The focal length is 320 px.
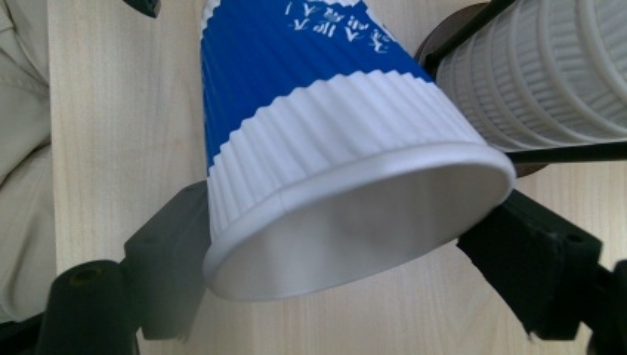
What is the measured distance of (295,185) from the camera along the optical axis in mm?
47

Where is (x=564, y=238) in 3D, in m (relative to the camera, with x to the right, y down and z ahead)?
(0.051, 0.012, 0.064)

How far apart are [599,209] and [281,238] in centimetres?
22.5

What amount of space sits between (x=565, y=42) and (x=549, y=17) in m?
0.011

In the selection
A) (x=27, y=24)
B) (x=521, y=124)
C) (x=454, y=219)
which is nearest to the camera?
(x=454, y=219)

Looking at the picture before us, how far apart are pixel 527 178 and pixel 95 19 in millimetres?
274

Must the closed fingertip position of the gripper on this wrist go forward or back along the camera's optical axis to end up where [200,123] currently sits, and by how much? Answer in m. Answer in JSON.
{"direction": "forward", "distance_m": 0.072}

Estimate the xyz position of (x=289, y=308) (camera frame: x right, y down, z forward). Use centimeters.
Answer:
(-1.4, 7.8, 19.0)

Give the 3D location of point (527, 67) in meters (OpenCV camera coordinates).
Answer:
(0.080, -0.041, 0.119)

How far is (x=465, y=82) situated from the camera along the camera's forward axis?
0.156 m

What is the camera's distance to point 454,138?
5.2 cm

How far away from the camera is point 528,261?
0.071m

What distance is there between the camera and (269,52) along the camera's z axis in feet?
0.195

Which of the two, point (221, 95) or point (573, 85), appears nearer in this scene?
point (221, 95)

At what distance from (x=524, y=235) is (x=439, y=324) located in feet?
0.497

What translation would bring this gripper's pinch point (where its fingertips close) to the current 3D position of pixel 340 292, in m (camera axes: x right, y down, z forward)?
(0.008, 0.061, 0.081)

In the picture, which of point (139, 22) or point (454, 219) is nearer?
point (454, 219)

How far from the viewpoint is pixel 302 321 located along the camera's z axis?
0.627 feet

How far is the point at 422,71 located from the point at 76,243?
203mm

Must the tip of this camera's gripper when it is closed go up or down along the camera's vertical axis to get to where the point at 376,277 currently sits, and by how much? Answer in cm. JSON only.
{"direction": "down", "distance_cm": 5.2}

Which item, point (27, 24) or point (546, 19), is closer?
point (546, 19)

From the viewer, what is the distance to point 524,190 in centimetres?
20.1

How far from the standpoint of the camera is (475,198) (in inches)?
3.02

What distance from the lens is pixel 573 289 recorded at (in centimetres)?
6.5

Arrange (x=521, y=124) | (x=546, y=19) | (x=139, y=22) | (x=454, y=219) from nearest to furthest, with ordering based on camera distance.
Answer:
(x=454, y=219)
(x=546, y=19)
(x=521, y=124)
(x=139, y=22)

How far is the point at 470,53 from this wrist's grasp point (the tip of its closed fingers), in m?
0.101

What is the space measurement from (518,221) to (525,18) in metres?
0.088
